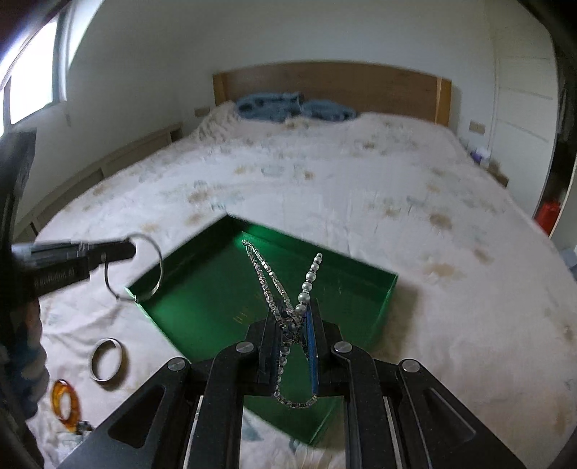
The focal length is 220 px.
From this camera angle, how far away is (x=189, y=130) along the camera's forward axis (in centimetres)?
177.3

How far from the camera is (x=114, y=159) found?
1135 mm

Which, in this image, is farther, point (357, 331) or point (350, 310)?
point (350, 310)

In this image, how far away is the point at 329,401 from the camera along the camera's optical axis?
0.574 ft

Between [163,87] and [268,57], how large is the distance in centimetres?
95.7

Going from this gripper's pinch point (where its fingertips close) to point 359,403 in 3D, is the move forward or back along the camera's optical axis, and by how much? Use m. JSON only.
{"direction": "back", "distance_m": 0.083}

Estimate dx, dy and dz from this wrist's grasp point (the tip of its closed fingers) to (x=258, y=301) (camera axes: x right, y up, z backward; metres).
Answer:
(-0.047, -0.034, -0.148)

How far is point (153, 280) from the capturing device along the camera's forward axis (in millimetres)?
282

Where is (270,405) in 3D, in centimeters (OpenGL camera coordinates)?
(-2.2, -15.3, -17.3)

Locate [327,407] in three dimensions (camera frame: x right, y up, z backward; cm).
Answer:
(3.2, -15.4, -17.0)

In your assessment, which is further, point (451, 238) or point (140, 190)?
point (140, 190)

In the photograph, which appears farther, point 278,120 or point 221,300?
point 278,120

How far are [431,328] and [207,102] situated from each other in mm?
2144

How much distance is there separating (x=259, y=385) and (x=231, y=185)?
558mm

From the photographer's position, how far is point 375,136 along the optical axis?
984 mm

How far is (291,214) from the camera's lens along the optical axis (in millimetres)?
427

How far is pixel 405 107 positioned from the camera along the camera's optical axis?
121.6cm

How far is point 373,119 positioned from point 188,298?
1.332 metres

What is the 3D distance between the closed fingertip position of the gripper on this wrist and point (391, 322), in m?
0.165

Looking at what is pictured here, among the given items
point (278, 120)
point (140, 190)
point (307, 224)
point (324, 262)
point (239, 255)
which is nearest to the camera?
point (324, 262)

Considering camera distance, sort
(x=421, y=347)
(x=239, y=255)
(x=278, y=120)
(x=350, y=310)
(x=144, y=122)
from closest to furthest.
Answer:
(x=421, y=347) → (x=350, y=310) → (x=239, y=255) → (x=278, y=120) → (x=144, y=122)

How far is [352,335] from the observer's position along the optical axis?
0.767 feet

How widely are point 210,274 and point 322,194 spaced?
0.995ft

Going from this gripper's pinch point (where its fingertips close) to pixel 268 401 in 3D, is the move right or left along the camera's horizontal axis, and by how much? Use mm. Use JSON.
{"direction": "left", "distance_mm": 25}

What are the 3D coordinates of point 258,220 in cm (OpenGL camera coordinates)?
(-6.6, 4.7, -41.4)

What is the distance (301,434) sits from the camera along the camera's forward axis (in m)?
0.148

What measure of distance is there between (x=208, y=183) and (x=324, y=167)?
0.342 m
